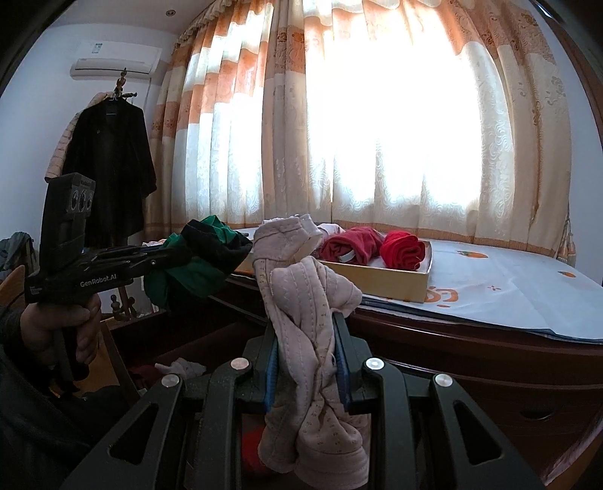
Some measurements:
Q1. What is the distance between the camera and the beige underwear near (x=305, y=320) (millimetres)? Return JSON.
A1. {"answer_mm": 98}

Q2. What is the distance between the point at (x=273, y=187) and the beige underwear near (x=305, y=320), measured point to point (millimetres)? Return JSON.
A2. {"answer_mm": 901}

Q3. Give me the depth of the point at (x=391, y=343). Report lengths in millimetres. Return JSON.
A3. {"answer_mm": 182}

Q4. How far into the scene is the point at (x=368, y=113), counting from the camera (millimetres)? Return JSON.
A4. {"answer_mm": 633}

